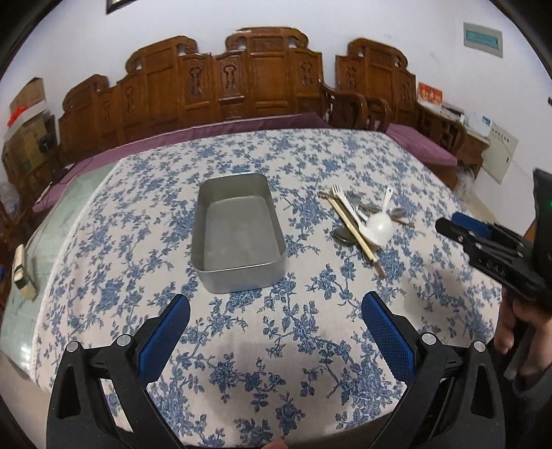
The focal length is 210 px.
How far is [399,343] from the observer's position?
6.9 centimetres

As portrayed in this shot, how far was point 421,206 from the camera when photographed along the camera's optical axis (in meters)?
0.406

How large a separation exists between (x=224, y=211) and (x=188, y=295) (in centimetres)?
17.5

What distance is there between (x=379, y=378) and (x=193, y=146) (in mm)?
752

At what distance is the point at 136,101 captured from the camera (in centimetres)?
98.3

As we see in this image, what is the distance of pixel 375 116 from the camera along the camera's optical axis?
0.878 metres

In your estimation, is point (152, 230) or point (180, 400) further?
point (152, 230)

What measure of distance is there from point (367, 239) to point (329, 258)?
0.254 feet

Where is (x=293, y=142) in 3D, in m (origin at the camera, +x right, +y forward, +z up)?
(0.054, 0.616, 0.287)

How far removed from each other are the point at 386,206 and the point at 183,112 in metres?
1.295

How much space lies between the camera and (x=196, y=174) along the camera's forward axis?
492 mm

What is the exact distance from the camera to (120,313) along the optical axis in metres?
0.241

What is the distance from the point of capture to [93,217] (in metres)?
0.392

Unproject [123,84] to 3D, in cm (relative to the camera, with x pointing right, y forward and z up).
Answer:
(-104.0, 88.4, 102.9)

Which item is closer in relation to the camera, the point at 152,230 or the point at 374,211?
the point at 152,230

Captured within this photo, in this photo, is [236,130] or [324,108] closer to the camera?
[236,130]

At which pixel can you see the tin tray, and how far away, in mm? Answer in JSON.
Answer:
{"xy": [238, 276], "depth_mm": 250}

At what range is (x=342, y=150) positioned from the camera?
0.584 meters
